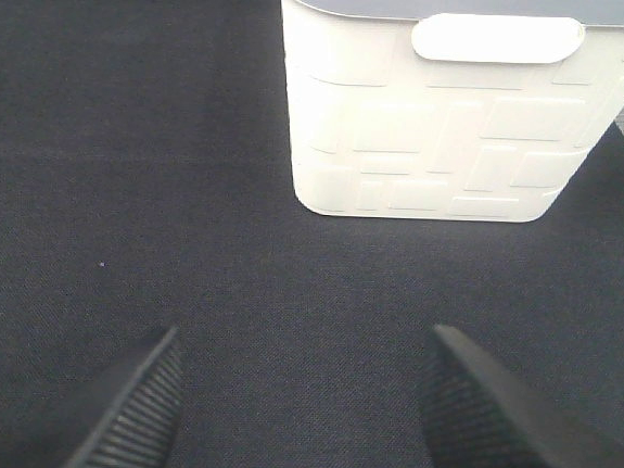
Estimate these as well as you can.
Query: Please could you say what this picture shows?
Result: The picture shows a white, brick-textured plastic container on a black cloth-like surface, with two dark gripper fingers in the foreground.
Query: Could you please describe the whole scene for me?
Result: A white plastic container with a raised brick-like pattern and a rounded handle or tab at its rim stands on a dark, woven-looking fabric surface. Two blurry, dark, ridged gripper fingers reach in from the bottom left and bottom right. Most of the dark surface in front of the container is empty apart from a tiny light speck.
Query: how far away is the white bin at 431,135 from the camera in this shot
Result: 36.3 centimetres
Query: Distance of the spot at pixel 280,174 from the lens?
Result: 47.5 centimetres
Query: Compare the depth of the spot at pixel 432,136 and the spot at pixel 195,126. Which is farther?
Result: the spot at pixel 195,126
Query: Tell me the distance from the camera to the spot at pixel 365,156.
Result: 38.2 centimetres
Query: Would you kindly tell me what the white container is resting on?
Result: The white container is on a dark, fabric-like surface.
